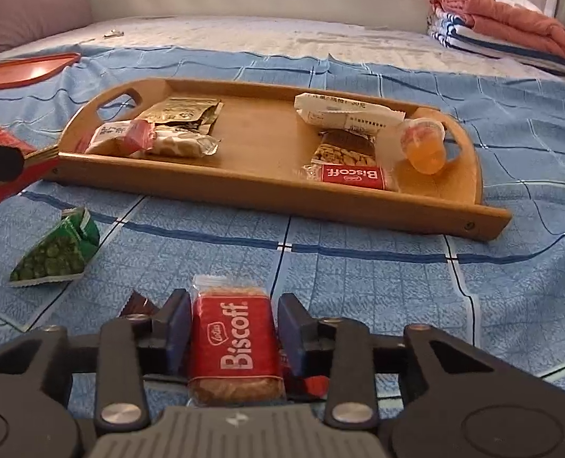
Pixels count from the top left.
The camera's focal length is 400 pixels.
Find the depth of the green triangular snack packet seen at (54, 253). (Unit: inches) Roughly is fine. 7 in.
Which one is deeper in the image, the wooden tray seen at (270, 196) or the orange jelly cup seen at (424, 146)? The orange jelly cup.
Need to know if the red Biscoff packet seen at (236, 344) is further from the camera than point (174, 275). No.
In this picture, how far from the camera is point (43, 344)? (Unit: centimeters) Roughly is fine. 7 cm.
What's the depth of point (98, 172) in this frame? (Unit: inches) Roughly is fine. 11 in.
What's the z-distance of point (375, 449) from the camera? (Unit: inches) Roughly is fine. 2 in.
